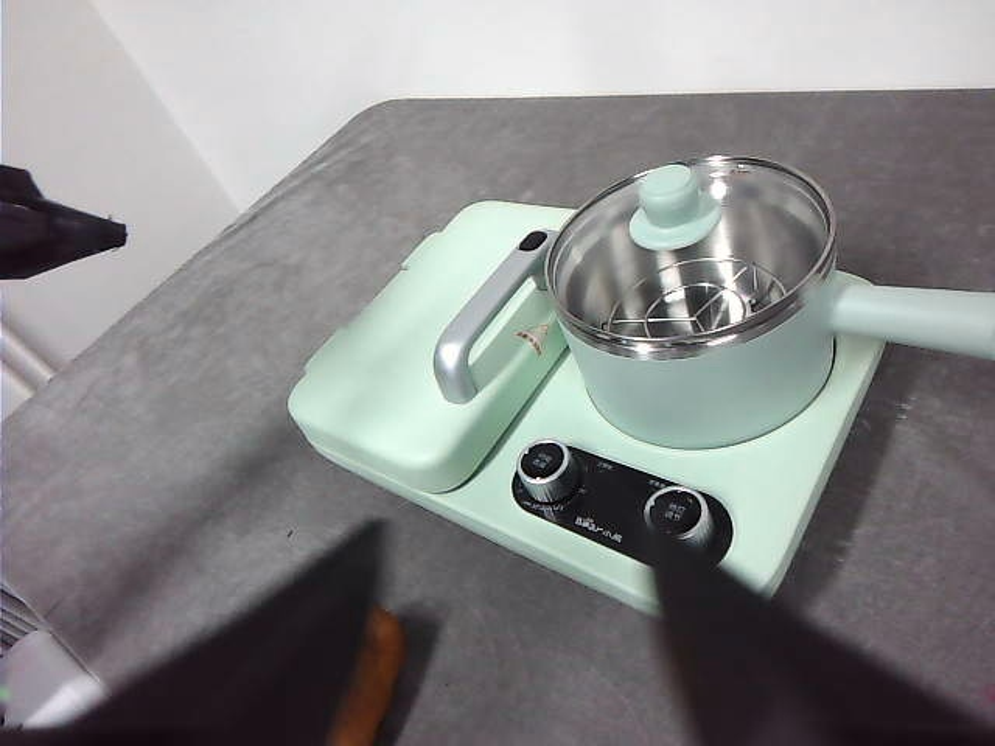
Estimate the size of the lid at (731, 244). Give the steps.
True size ≈ 15.2 cm
Opposite edges: (554, 296), (832, 216)
Apparent size = √((832 − 554)² + (296 − 216)²) = 289 px
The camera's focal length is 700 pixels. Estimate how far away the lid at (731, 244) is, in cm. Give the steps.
Depth = focal length × true size ÷ apparent size = 700 × 15.2 ÷ 289 = 36.8 cm
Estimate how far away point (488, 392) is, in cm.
44.9
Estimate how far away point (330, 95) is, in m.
1.147
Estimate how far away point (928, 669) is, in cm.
34.1
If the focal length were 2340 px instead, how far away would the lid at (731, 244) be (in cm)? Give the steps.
Depth = focal length × true size ÷ apparent size = 2340 × 15.2 ÷ 289 = 123.1 cm
